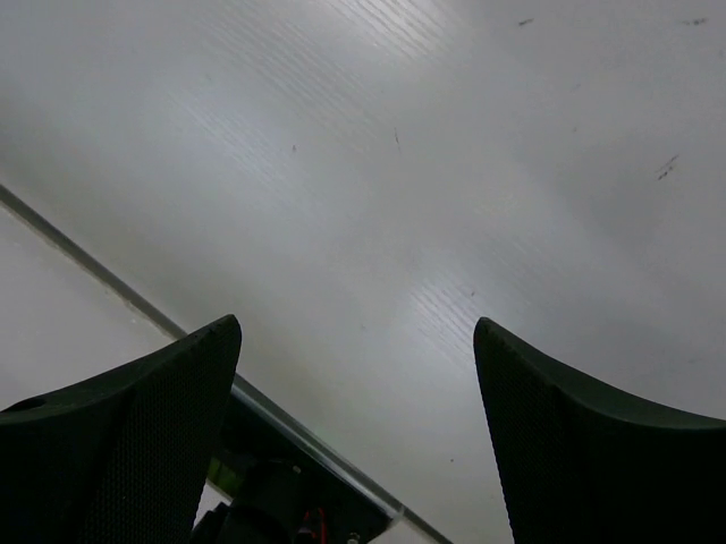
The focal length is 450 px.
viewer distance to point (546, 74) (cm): 25.5
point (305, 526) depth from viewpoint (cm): 42.7
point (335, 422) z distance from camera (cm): 38.7
